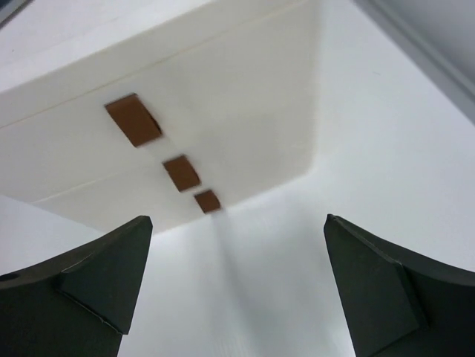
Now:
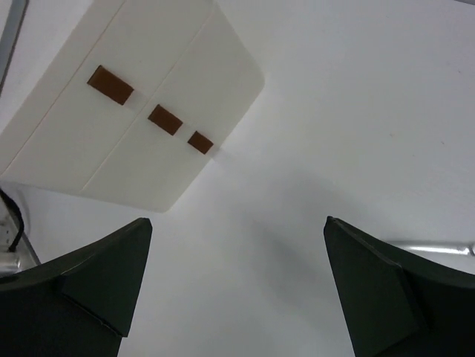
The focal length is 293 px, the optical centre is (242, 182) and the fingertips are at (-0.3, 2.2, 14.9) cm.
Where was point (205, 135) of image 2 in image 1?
[216, 195]
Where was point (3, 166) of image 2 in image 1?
out of view
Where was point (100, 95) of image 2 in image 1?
[112, 125]
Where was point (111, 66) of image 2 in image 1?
[149, 99]
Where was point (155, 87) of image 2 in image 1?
[188, 138]
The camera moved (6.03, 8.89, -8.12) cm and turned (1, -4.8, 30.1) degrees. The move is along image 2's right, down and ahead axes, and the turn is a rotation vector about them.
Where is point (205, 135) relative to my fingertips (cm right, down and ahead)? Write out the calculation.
Same point in image 1: (216, 195)
Lens distortion: small
Corrected for the turn = (216, 195) rotated by (-1, 4.8, -30.1) degrees = (251, 205)
Shift in y = 205 - 135 = 70 px
Pixels from centre = 205 - 182 = 23 px
Depth = (focal length * move down - pixels from centre * move ahead) / shift = (293 * 8.89 - 23 * (-8.12)) / 70 = (2604.77 - (-186.76)) / 70 = 2791.53 / 70 = 39.9 cm
Right of the camera = (x - centre x) * depth / focal length = (205 - 242) * 39.9 / 293 = -5.0 cm
Down from the camera = (y - centre y) * depth / focal length = (135 - 182) * 39.9 / 293 = -6.4 cm
From the fingertips = (right, down, depth) - fingertips = (-5.0, -6.4, 39.9) - (-0.3, 2.2, 14.9) = (-4.7, -8.6, 25.0) cm
Is that point where the fingertips would close? no
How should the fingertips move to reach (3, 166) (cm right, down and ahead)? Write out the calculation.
Same point in image 1: out of view, so can't triangulate
Depth by eye ~ 25.6 cm
Right of the camera ~ -21.3 cm
Down from the camera ~ -1.4 cm
From the fingertips = (right, down, depth) - fingertips = (-21.3, -1.4, 25.6) - (-0.3, 2.2, 14.9) = (-21.0, -3.6, 10.7) cm
Is that point where the fingertips would close? no
